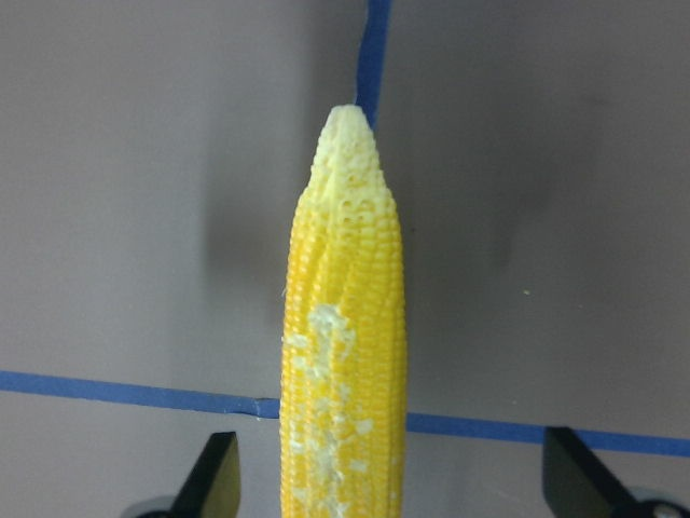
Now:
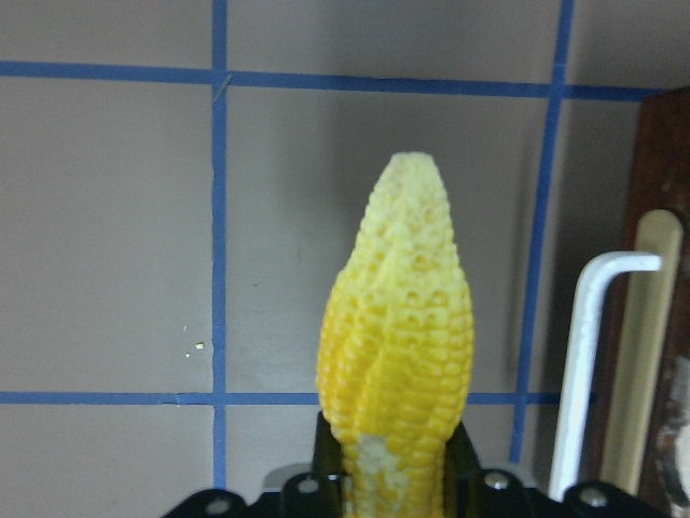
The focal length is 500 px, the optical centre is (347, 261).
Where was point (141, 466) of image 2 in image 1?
hidden
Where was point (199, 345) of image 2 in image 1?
hidden
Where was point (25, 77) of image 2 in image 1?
out of view
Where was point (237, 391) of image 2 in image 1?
hidden
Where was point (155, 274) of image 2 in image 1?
[241, 190]
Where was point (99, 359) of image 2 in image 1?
[128, 329]
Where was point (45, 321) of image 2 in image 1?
[39, 252]
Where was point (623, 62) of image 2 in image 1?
out of view
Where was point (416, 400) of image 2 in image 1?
moved
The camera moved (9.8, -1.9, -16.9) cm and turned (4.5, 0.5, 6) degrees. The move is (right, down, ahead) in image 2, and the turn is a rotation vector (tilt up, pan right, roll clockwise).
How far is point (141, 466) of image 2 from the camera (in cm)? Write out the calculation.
Same point in image 1: hidden, so can't triangulate
Estimated depth ≈ 41.1 cm
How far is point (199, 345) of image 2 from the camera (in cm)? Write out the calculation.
Same point in image 1: hidden, so can't triangulate
Estimated depth ≈ 39.4 cm
